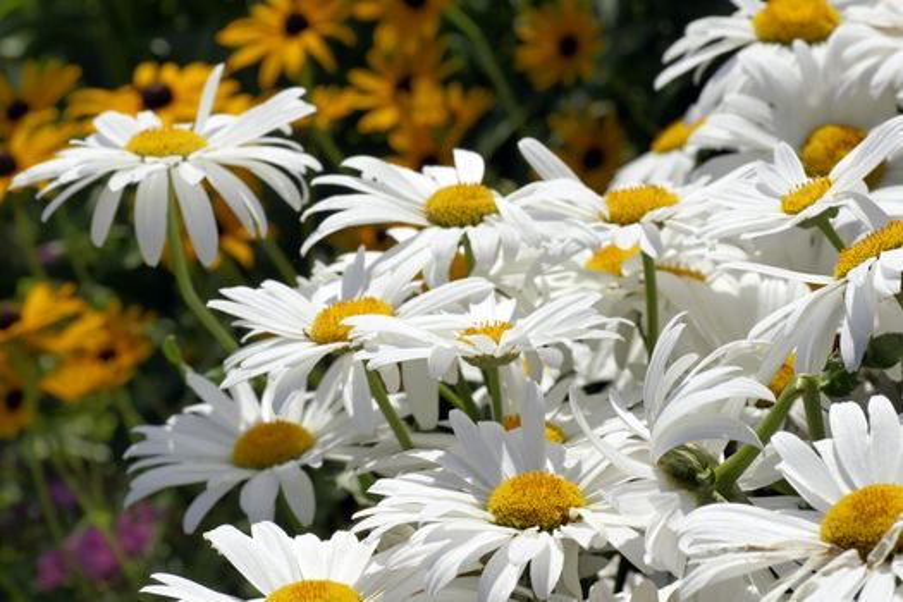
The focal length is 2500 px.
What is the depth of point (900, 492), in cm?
56.5
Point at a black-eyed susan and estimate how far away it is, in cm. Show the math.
Position in the image: (160, 93)
Edge pixels: (69, 98), (239, 88)
Size in pixels = sqrt((239 - 69)**2 + (98 - 88)**2) = 170 px
Physical size ~ 6.8 cm
Distance from the camera = focal length * physical size / size in pixels = 2500 * 6.8 / 170 = 100.0 cm
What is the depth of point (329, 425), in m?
0.717
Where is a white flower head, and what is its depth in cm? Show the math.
Position in the image: (183, 169)
Edge pixels: (14, 183), (313, 159)
Size in pixels = sqrt((313 - 14)**2 + (183 - 159)**2) = 300 px
Physical size ~ 8.9 cm
Distance from the camera = focal length * physical size / size in pixels = 2500 * 8.9 / 300 = 74.2 cm
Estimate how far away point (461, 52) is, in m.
1.206
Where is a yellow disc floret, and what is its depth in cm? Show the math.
Position in the image: (535, 501)
Edge pixels: (487, 504), (585, 499)
Size in pixels = sqrt((585 - 487)**2 + (504 - 499)**2) = 98 px
Physical size ~ 2.4 cm
Distance from the camera = focal length * physical size / size in pixels = 2500 * 2.4 / 98 = 61.2 cm
